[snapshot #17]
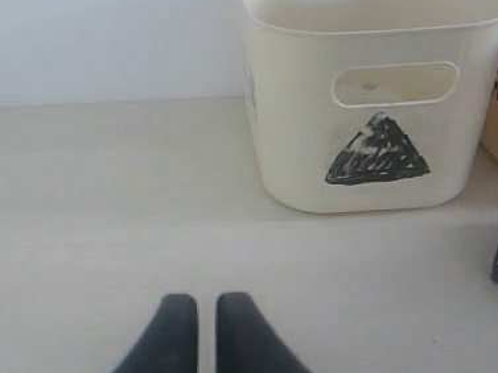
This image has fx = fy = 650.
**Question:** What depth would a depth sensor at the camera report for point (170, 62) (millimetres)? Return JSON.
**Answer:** {"estimate_mm": 662}

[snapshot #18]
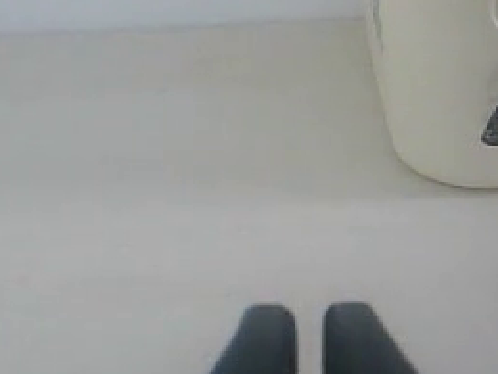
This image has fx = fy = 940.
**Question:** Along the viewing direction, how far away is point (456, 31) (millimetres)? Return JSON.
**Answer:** {"estimate_mm": 422}

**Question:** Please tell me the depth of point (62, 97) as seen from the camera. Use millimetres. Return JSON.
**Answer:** {"estimate_mm": 605}

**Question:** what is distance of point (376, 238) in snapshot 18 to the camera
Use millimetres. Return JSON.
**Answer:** {"estimate_mm": 449}

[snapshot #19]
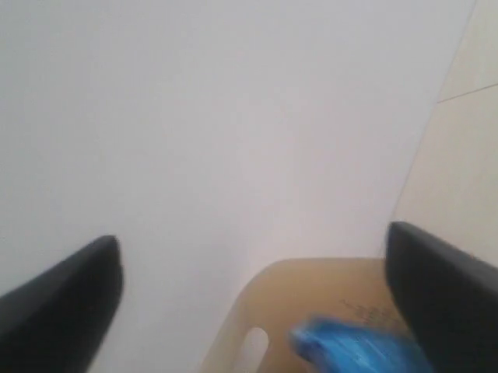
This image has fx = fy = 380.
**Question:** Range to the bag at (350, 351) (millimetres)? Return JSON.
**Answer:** {"estimate_mm": 236}

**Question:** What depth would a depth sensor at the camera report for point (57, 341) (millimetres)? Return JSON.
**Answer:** {"estimate_mm": 91}

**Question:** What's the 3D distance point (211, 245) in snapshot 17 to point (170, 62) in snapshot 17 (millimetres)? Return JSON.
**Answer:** {"estimate_mm": 272}

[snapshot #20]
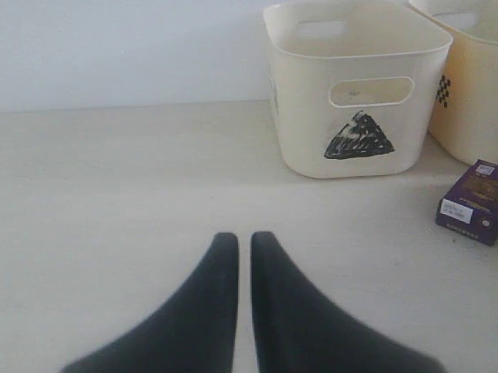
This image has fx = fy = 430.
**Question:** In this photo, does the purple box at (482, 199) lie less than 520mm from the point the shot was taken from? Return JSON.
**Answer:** {"estimate": true}

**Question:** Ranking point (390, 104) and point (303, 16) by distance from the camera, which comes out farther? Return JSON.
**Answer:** {"estimate": "point (303, 16)"}

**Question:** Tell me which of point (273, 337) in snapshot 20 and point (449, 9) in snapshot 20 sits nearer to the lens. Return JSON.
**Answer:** {"estimate": "point (273, 337) in snapshot 20"}

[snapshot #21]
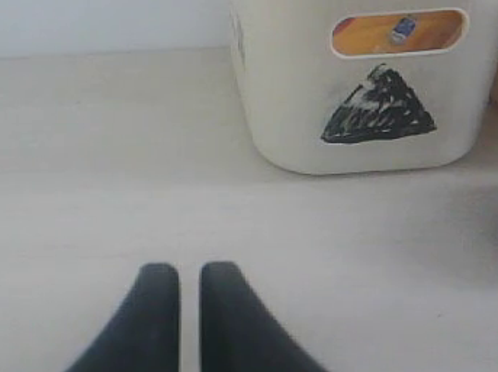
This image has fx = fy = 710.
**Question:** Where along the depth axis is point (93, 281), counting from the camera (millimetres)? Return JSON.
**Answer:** {"estimate_mm": 400}

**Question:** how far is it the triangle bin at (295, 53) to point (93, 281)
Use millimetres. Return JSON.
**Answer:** {"estimate_mm": 180}

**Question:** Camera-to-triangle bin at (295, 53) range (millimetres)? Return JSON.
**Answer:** {"estimate_mm": 430}

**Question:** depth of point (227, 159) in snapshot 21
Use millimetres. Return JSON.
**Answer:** {"estimate_mm": 508}

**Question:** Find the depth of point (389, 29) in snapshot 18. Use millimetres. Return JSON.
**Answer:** {"estimate_mm": 458}

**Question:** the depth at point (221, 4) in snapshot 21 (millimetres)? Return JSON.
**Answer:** {"estimate_mm": 658}

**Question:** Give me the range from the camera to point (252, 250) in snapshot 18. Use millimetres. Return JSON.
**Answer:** {"estimate_mm": 450}

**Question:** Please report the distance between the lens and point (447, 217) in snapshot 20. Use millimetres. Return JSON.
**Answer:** {"estimate_mm": 397}

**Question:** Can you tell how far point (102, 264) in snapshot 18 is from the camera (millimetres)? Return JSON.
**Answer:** {"estimate_mm": 452}

